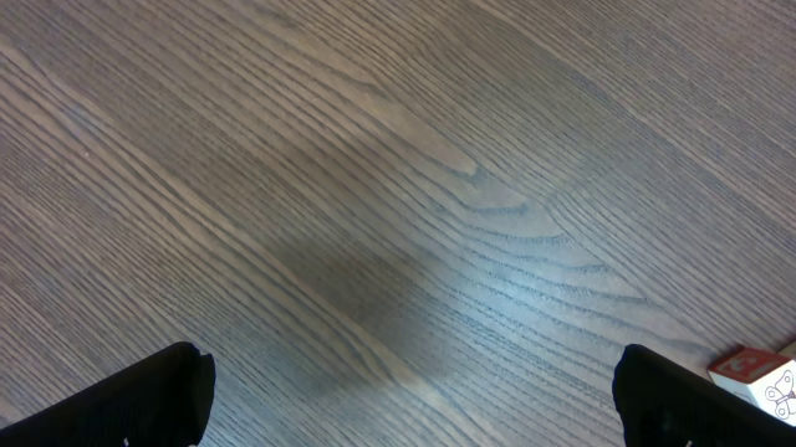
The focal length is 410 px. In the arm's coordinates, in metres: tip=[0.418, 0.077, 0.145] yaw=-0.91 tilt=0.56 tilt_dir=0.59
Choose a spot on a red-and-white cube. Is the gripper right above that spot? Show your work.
Red-and-white cube: at (753, 373)
Spot straight below the gripper: (385, 304)
Error right in the image ≈ 0.205 m
Error up in the image ≈ -0.034 m
Image right, in the arm's axes = (cos(yaw), sin(yaw)) = (cos(-0.91), sin(-0.91)) = (0.614, -0.790)
Image up, in the arm's axes = (-sin(yaw), cos(yaw)) = (0.790, 0.614)
Move = error right × image right + error up × image up = 0.205 × (0.614, -0.790) + (-0.034) × (0.790, 0.614) = (0.099, -0.183) m
New position = tip + move = (0.418, 0.077) + (0.099, -0.183) = (0.517, -0.106) m
Length of the move = √(0.099² + (-0.183)²) = 0.208 m
Lined up (within 0.02 m)? 0.208 ≥ 0.02, so no
